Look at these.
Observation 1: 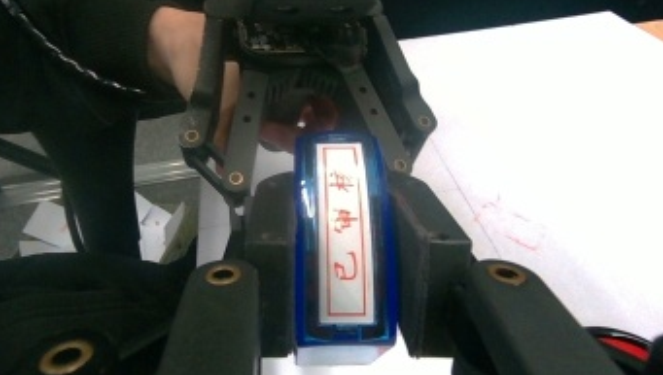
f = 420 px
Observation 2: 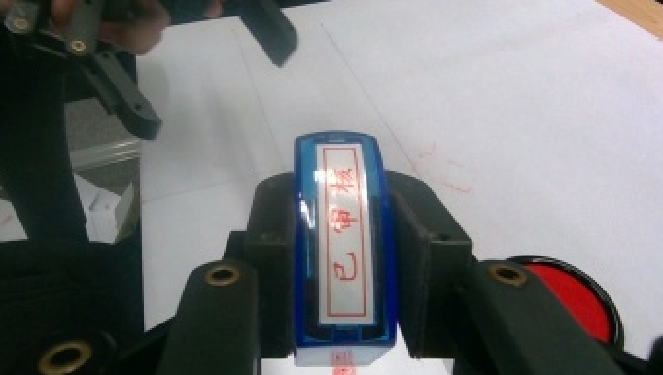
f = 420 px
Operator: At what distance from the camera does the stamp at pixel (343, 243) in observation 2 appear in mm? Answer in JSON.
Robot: {"value_mm": 85}
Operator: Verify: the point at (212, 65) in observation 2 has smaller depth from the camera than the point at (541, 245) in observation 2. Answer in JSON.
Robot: {"value": false}
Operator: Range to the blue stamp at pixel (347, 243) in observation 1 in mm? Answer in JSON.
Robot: {"value_mm": 86}
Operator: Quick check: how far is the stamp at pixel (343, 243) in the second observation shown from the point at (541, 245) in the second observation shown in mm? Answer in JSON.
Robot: {"value_mm": 230}
